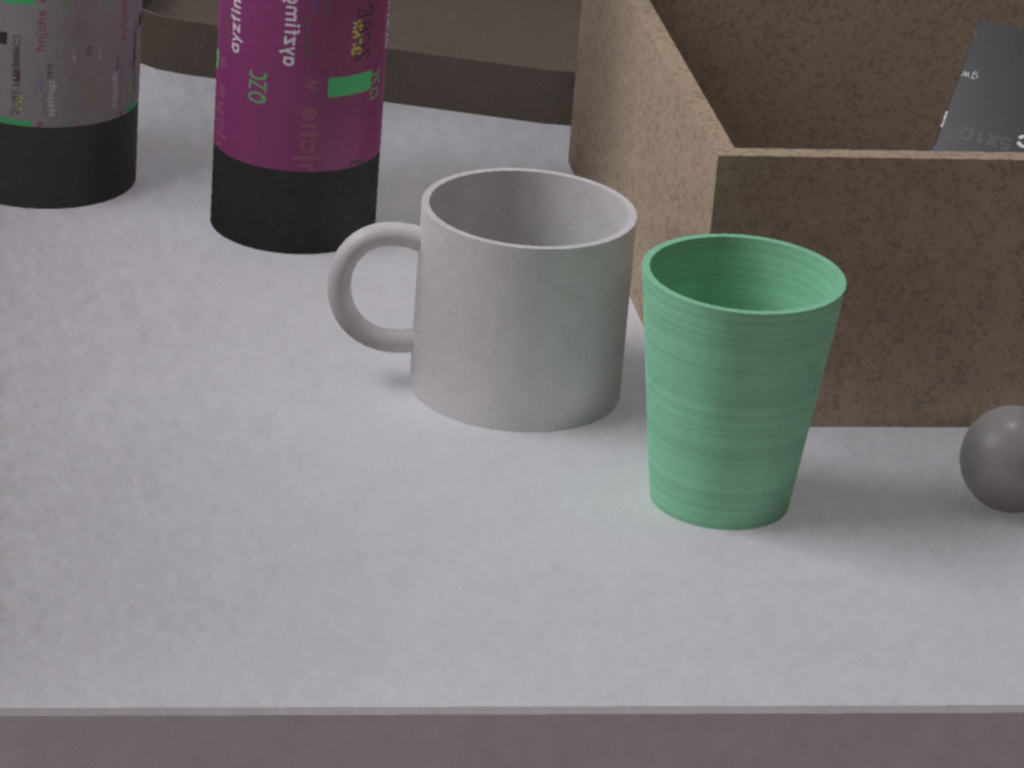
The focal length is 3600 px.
Need to know if the point at [832, 53] is further from the camera than the cup at pixel [733, 372]. (yes/no) Yes
what is distance of the point at [291, 317] to the camera
A rough figure will do. Reply in plain English. It's 1.6 m away.
Estimate the distance from the camera to the point at [969, 637]. A rough figure will do. Reply in plain English. 1.3 m or so.
Between the cup at pixel [733, 372] and the point at [291, 317], how far is it? A rough figure will do. Reply in plain English. Around 0.3 m.
What distance separates the point at [535, 273] from the camera? A rough figure will do. Reply in plain English. That's 1.4 m.
How far does the camera sit from the mug at pixel [508, 300]? A rough figure will do. Reply in plain English. 1.4 m from the camera.
ok so the point at [356, 225] and the point at [800, 355], which one is further away from the camera in this shot
Reply in plain English. The point at [356, 225], it's more distant.
